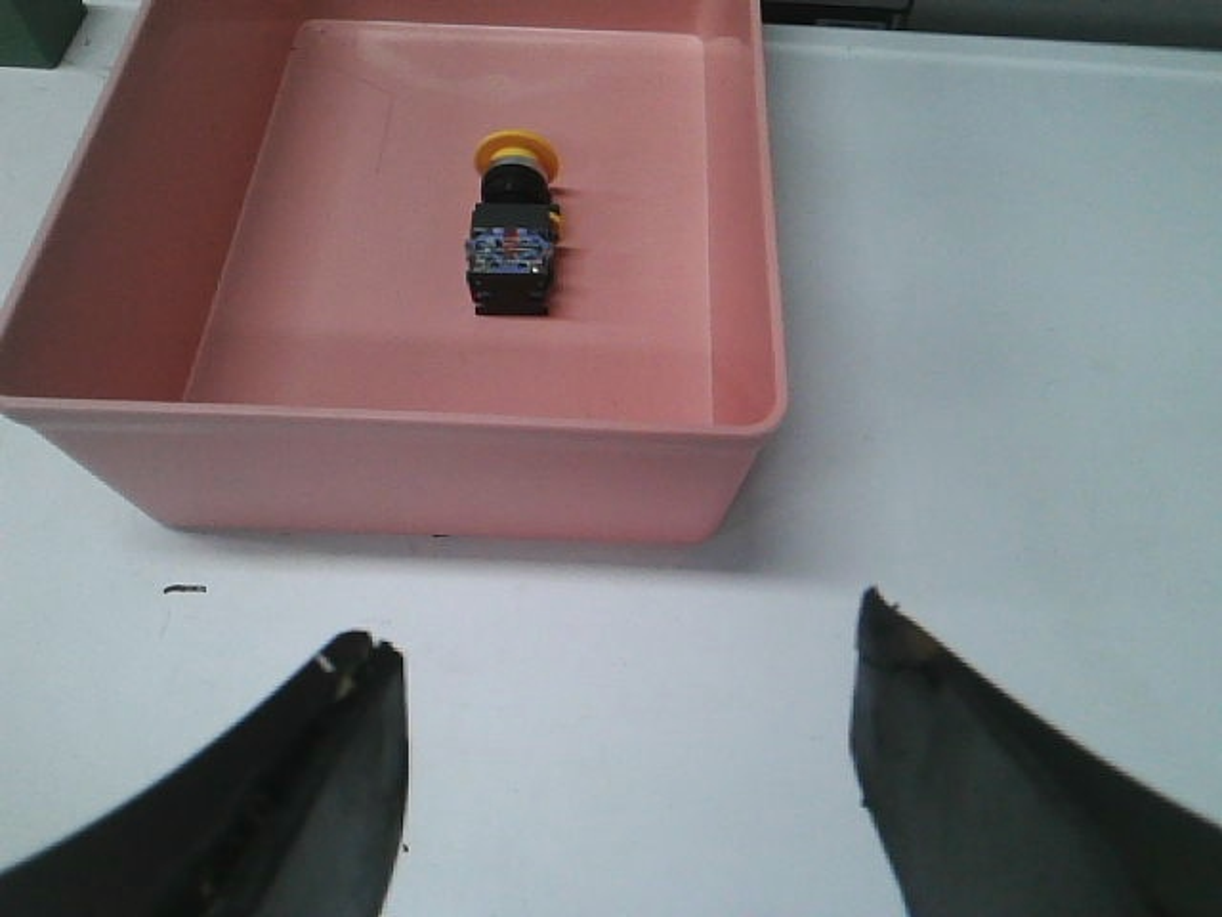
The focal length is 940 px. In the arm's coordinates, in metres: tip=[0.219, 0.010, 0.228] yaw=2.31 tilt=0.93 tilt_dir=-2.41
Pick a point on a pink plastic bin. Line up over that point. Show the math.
Pink plastic bin: at (243, 333)
Where the gripper would land: (620, 907)
Gap right in the image ≈ -0.157 m
Gap up in the image ≈ 0.220 m
Image right, in the arm's axes = (cos(yaw), sin(yaw)) = (cos(2.31), sin(2.31)) = (-0.674, 0.739)
Image up, in the arm's axes = (-sin(yaw), cos(yaw)) = (-0.739, -0.674)
Move = gap right * image right + gap up * image up = -0.157 * (-0.674, 0.739) + 0.220 * (-0.739, -0.674) = (-0.057, -0.264) m
Target = tip + move = (0.219, 0.010) + (-0.057, -0.264) = (0.162, -0.254) m
Length of the move = sqrt((-0.057)^2 + (-0.264)^2) = 0.270 m
Lined up before the move (within 0.02 m)? 0.270 >= 0.02, so no
